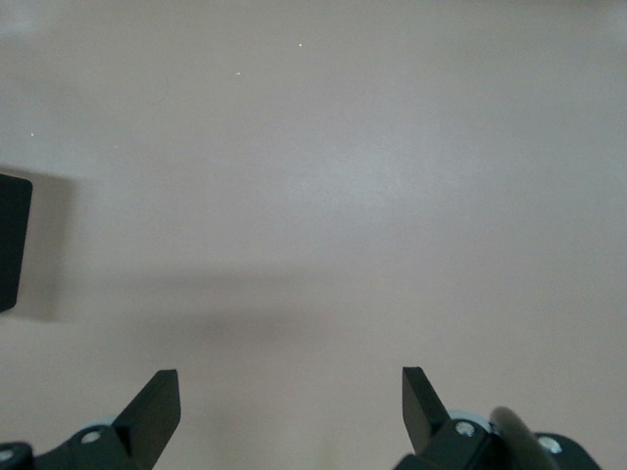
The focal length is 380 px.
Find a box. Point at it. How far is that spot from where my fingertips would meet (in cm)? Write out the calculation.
Where the fingertips would meet: pixel (291, 374), depth ≈ 16.4 cm
Box: pixel (13, 240), depth ≈ 60.8 cm
Forward = object depth - fingertip depth = 60.8 - 16.4 = 44.4 cm
Right of the fingertips ≈ -48.0 cm
Down from the fingertips ≈ -5.3 cm
Total distance = sqrt(forward^2 + right^2 + down^2) = sqrt(44.4^2 + (-48.0)^2 + (-5.3)^2) = 65.6 cm
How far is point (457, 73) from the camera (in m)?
0.635
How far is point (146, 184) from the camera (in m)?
0.640
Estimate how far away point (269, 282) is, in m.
0.651
